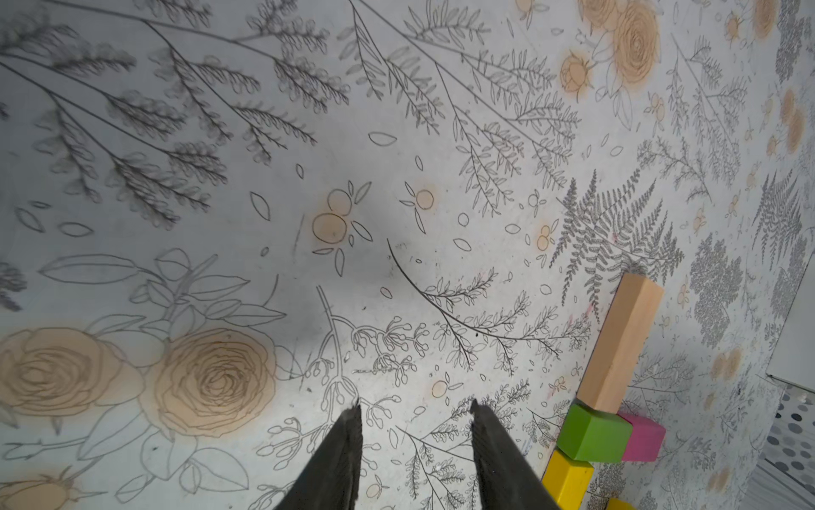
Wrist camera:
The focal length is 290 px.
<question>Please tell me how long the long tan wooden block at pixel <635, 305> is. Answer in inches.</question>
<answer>3.4 inches</answer>
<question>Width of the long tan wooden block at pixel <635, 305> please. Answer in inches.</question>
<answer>1.2 inches</answer>
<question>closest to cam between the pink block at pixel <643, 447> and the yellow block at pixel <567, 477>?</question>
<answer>the yellow block</answer>
